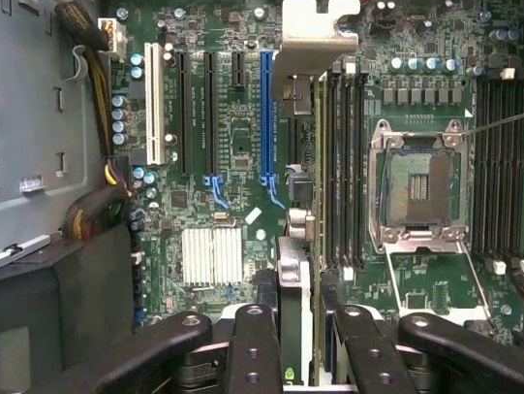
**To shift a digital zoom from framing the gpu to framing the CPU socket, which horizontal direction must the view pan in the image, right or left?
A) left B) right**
B) right

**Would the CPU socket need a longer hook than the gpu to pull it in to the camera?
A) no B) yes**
B) yes

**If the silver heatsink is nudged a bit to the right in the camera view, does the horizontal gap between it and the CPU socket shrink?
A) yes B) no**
A) yes

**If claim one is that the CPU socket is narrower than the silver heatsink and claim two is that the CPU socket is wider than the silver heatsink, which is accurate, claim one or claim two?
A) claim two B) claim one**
A) claim two

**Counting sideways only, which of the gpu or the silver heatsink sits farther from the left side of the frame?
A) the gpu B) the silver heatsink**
A) the gpu

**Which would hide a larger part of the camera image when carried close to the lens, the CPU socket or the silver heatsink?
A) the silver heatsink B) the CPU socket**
B) the CPU socket

